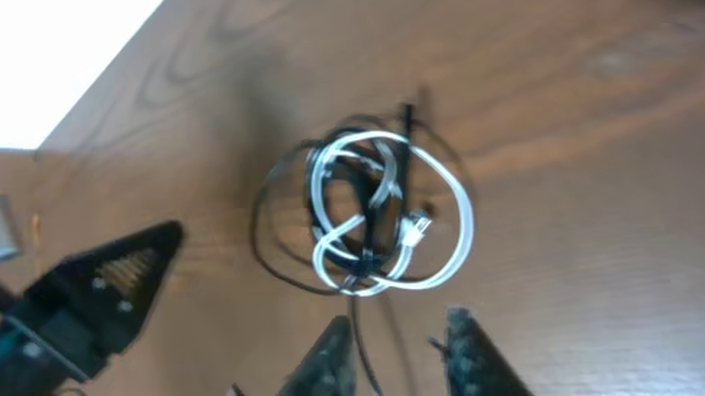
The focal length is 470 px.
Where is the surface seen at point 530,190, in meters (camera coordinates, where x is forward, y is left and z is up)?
(0.266, -0.104, 0.005)

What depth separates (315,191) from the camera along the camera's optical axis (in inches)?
15.22

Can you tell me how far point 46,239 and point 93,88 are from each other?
1.147ft

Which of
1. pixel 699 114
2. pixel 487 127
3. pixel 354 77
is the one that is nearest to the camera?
pixel 699 114

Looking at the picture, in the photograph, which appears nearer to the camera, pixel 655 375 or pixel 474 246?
pixel 655 375

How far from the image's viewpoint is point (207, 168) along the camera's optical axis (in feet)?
1.71

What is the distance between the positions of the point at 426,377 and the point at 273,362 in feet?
0.57

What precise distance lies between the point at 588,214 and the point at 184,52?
0.48 meters

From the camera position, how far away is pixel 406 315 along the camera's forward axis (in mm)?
332

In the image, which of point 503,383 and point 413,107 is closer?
point 503,383

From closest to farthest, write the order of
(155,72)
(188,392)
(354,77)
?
(354,77) < (188,392) < (155,72)

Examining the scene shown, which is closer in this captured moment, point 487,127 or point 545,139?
point 545,139

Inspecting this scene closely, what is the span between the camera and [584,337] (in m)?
0.25

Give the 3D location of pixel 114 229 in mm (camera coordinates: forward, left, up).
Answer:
(705, 342, -45)

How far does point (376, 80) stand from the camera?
0.35 m

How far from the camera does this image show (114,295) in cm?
30.1

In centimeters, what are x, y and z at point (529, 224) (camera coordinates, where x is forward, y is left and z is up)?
(26.7, -10.4, -1.6)

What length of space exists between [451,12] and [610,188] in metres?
0.15

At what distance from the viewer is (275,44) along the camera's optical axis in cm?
43.6

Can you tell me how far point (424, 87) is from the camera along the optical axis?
12.54 inches

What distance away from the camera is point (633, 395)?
22.9cm

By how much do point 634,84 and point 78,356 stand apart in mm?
342

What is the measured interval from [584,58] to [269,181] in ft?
0.95
